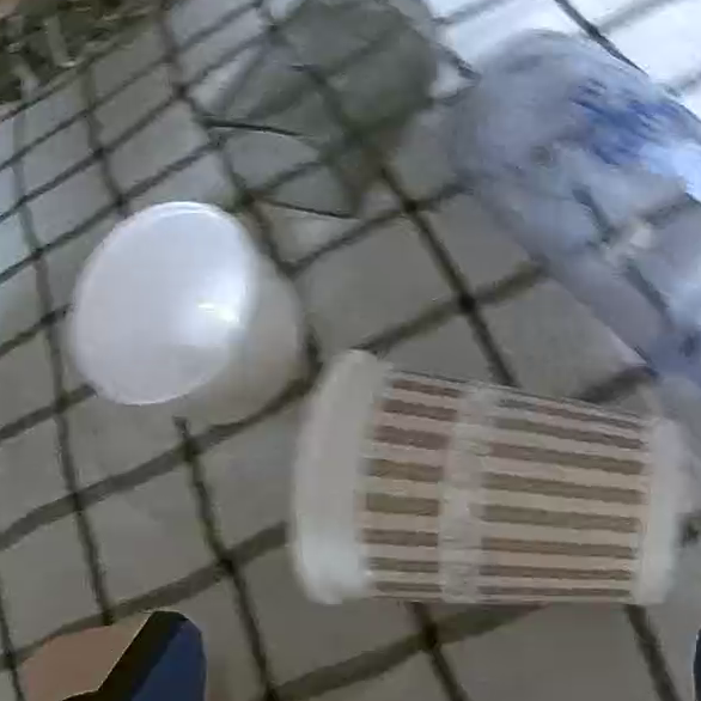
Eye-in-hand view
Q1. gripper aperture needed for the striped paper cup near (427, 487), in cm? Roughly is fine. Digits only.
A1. 5

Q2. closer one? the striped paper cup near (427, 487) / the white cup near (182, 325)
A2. striped paper cup

